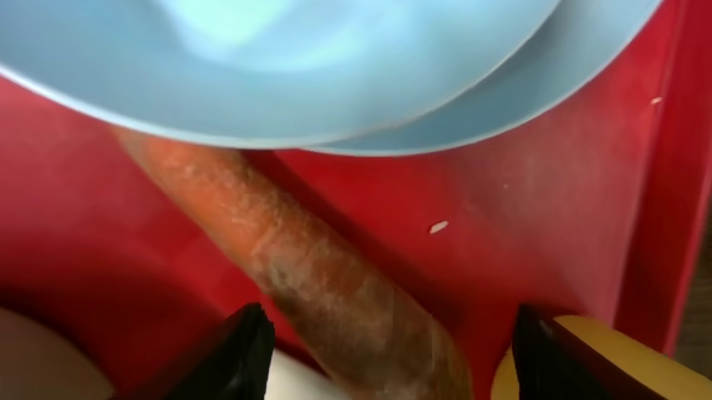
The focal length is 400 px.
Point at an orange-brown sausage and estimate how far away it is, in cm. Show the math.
Location: (356, 311)
Edges: (262, 292), (331, 227)
Size in pixels = √((331 − 262)² + (292 − 227)²) = 95 px
Physical size ≈ 2.3 cm
Depth = focal length × physical size ÷ size in pixels = 400 × 2.3 ÷ 95 = 9.7 cm
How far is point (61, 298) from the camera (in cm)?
10.4
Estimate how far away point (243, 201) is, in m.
0.094
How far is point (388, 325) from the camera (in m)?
0.102
